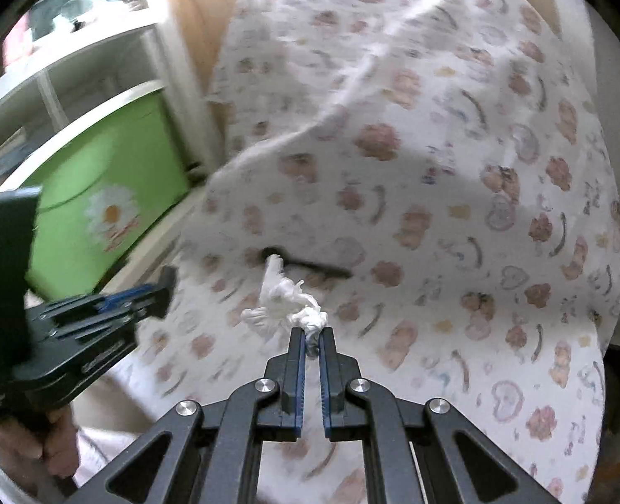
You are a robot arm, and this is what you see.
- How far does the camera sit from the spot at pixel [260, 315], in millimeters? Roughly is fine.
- 148 mm
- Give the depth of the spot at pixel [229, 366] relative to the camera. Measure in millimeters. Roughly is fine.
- 223 mm
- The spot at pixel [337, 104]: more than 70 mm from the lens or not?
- Yep
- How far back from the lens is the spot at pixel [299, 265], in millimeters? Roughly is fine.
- 297 mm
